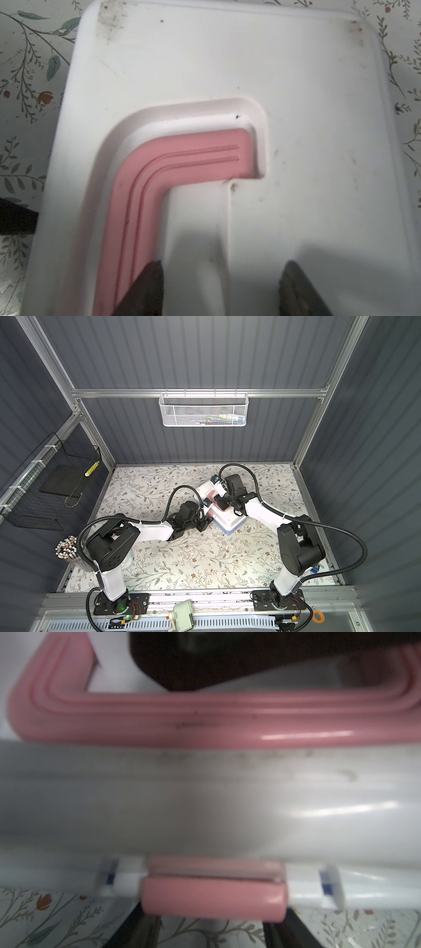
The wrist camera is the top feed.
Q: Shift needed to aim at the white lid at [305, 114], excluding any forward motion?
A: Right 3.5 cm; up 3.7 cm.
Q: What distance along the pointing axis separates the jaws from the white lid at [305, 114]?
A: 4.0 cm.
